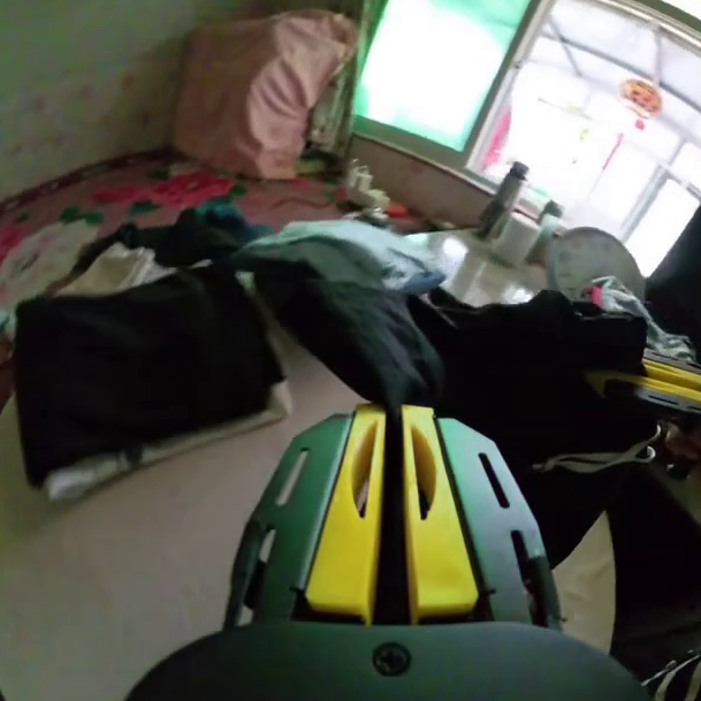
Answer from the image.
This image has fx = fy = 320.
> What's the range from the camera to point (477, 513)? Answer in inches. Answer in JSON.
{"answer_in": 2.7}
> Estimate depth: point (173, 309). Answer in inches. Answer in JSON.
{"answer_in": 16.9}
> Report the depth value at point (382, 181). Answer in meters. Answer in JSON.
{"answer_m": 1.616}
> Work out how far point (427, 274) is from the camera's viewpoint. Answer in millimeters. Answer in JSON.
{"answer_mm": 624}
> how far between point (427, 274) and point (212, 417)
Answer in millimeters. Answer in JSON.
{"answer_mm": 464}
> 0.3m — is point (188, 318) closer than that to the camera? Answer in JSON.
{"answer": false}
